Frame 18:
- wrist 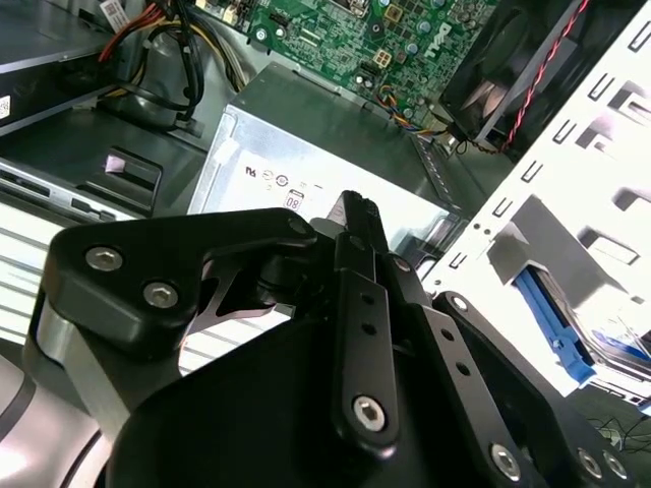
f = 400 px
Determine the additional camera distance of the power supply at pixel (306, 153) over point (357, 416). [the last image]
147 mm.
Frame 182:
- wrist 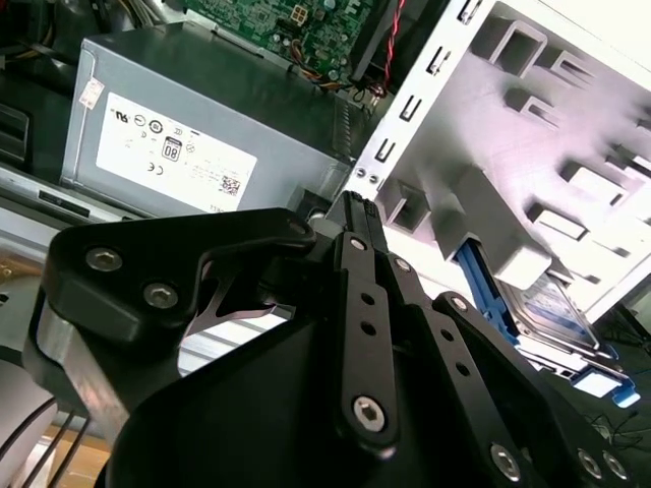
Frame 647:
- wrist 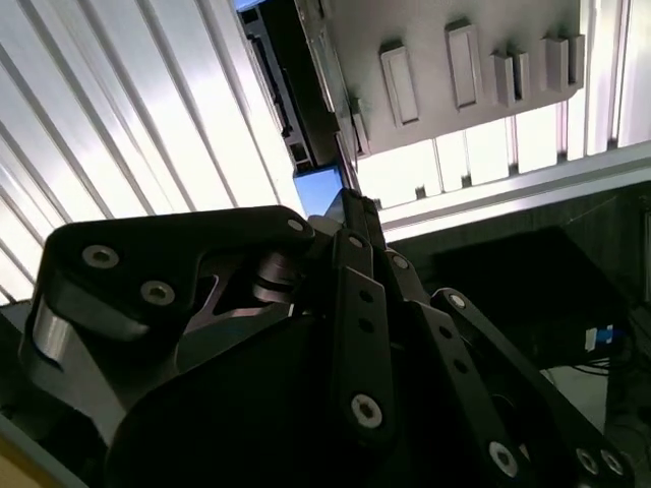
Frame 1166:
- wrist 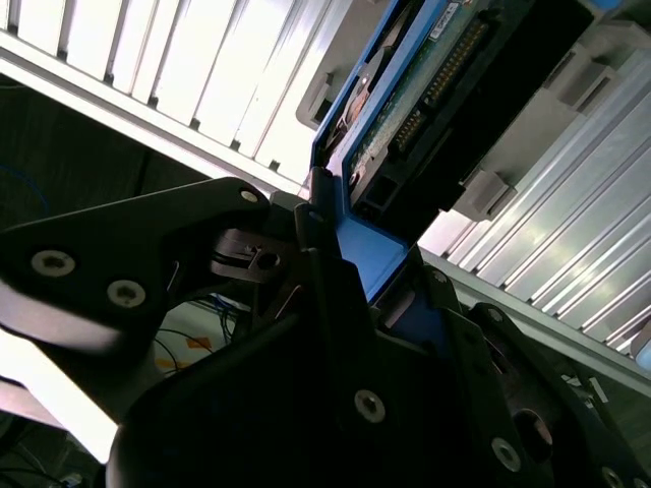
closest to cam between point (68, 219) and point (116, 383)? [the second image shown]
Point (116, 383).
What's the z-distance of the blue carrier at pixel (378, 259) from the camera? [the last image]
138 mm.
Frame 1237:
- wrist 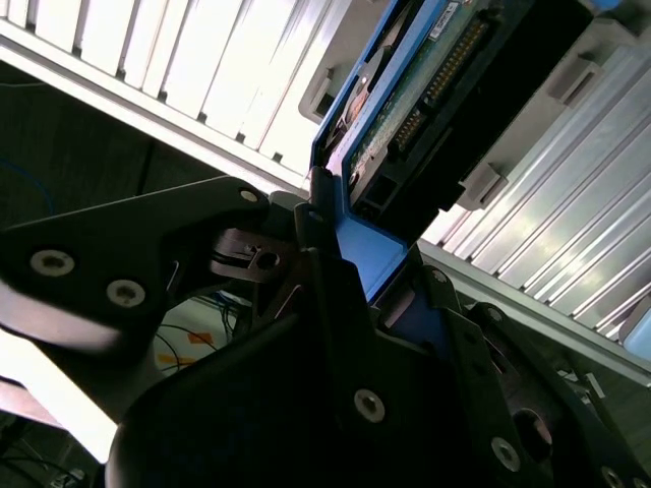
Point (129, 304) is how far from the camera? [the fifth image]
69 mm.
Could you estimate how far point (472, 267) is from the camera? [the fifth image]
454 mm.
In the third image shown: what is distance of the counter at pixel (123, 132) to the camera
328 mm.
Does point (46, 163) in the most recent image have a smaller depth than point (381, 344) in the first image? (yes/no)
No.
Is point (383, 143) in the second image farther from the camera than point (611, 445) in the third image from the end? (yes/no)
Yes.
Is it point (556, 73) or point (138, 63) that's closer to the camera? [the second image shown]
Point (138, 63).
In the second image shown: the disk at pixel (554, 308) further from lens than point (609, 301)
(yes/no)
No.
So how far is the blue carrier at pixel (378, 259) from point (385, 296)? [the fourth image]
13 mm.
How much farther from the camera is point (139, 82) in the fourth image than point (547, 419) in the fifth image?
250 mm.
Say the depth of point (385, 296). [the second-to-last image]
138 mm.
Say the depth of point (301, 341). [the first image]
83 mm.
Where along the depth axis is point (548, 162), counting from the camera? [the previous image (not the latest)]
363 mm.
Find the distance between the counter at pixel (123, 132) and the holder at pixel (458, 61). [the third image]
266 mm.
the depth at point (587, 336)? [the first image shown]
312 mm.
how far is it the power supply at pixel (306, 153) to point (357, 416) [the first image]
164 mm.
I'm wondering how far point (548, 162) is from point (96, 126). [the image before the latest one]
1265 mm.
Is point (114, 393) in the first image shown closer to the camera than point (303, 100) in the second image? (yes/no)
Yes.
